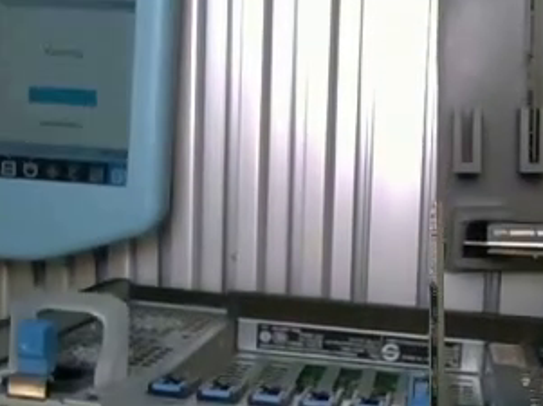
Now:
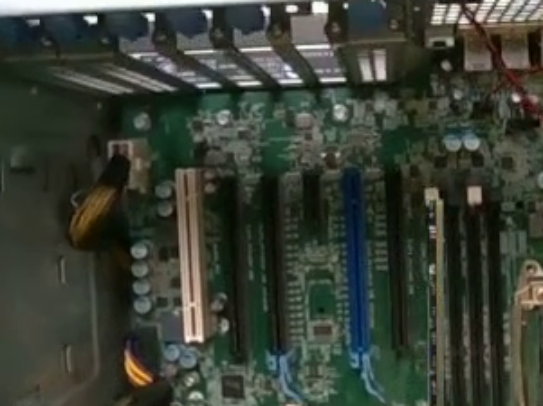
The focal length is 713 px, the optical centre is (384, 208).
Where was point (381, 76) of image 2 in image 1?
hidden
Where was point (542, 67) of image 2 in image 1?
out of view
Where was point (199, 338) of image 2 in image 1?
out of view
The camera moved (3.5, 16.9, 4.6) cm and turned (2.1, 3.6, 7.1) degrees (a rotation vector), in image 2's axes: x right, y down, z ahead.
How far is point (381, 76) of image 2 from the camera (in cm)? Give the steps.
In image 1: hidden, so can't triangulate
Depth ≈ 33.1 cm
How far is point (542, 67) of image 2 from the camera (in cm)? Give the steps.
In image 1: out of view, so can't triangulate
Depth ≈ 33.7 cm
